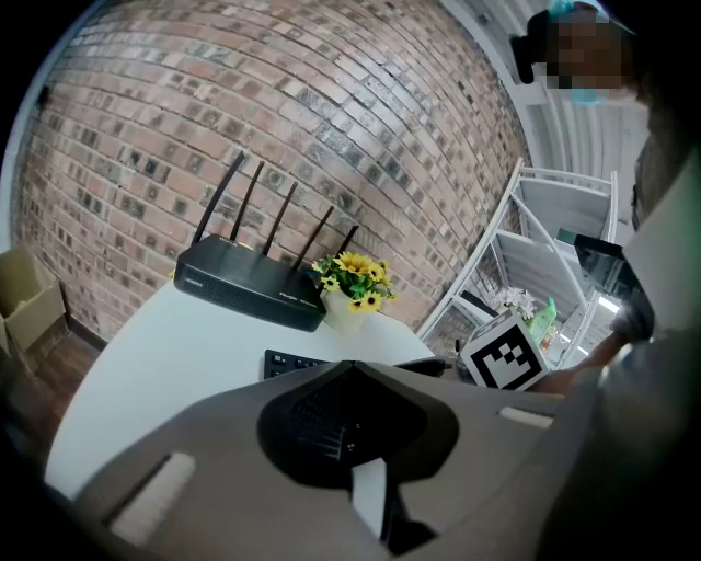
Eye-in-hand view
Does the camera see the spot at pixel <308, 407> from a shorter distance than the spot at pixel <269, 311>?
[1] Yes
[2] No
1
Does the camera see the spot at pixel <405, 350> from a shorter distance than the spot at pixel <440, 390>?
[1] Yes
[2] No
2
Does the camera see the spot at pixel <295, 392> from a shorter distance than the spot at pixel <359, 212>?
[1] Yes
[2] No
1
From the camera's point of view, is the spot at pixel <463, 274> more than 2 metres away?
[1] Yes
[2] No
2
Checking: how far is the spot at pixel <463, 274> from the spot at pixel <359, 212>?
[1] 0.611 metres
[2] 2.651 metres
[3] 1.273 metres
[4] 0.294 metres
1
